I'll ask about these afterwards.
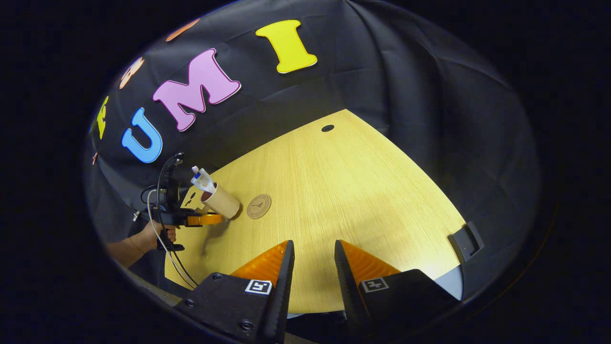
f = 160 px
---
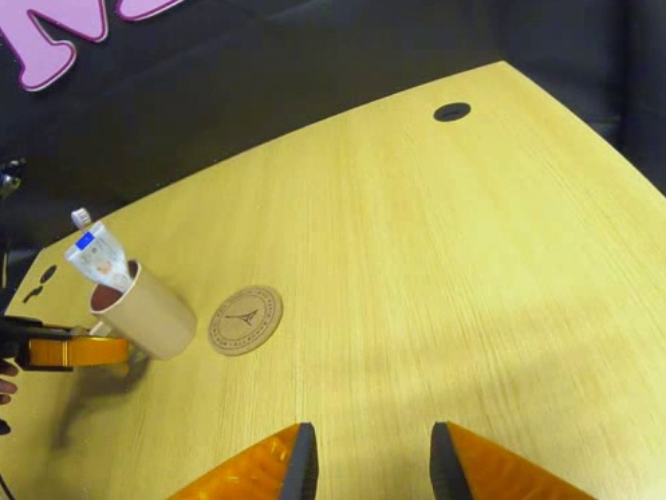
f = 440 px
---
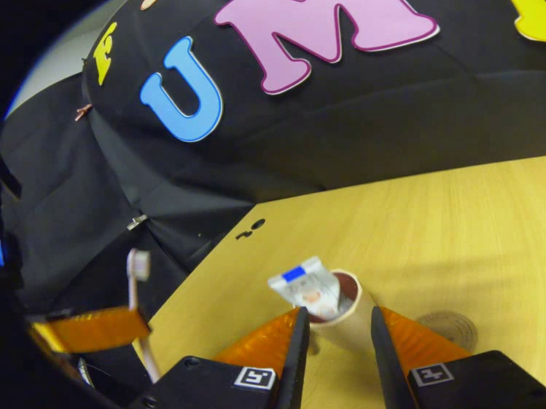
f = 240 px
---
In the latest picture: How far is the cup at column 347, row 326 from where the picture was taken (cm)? 18.0 centimetres.
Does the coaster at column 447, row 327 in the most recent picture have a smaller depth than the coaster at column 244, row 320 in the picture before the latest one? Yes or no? Yes.
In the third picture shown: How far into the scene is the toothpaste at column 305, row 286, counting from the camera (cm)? 18.0 centimetres.
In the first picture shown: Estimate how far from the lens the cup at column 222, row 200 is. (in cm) 38.3 centimetres.
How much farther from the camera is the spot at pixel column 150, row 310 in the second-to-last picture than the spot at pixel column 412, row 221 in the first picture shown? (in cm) 19.5 centimetres.
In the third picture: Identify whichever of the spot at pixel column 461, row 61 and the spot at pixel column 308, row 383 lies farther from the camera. The spot at pixel column 461, row 61.
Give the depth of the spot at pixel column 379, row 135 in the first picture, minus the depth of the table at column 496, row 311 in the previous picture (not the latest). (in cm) 11.0 centimetres.
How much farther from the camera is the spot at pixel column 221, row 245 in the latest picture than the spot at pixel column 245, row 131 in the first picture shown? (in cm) 16.4 centimetres.
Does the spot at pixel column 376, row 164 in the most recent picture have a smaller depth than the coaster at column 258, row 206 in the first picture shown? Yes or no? No.
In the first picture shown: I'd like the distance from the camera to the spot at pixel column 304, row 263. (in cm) 25.5 centimetres.
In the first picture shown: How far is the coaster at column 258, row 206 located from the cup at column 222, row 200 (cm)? 11.3 centimetres.
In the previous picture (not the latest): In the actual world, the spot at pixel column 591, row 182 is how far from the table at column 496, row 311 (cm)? 18.7 centimetres.
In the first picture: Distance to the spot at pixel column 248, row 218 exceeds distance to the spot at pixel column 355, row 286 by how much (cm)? 35.1 centimetres.
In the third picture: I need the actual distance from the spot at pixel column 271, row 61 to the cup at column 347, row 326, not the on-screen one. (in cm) 56.0 centimetres.
